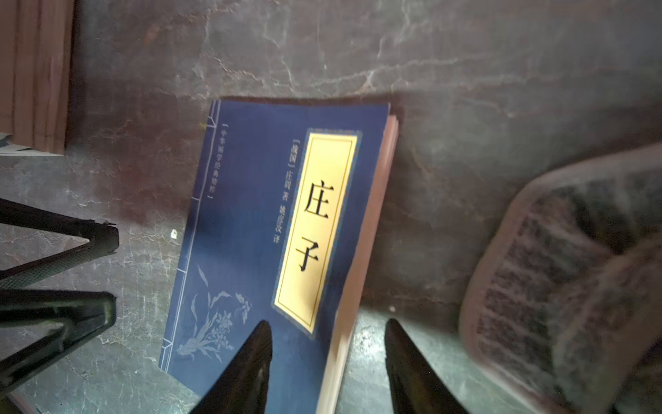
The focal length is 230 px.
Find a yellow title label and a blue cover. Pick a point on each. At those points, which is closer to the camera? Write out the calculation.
Yellow title label: at (329, 150), depth ≈ 12.2 cm
Blue cover: at (231, 256), depth ≈ 15.4 cm
Depths: 12.2 < 15.4
Closer: yellow title label
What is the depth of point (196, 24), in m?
0.186
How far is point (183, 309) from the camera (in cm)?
16.7
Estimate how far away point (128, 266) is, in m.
0.201
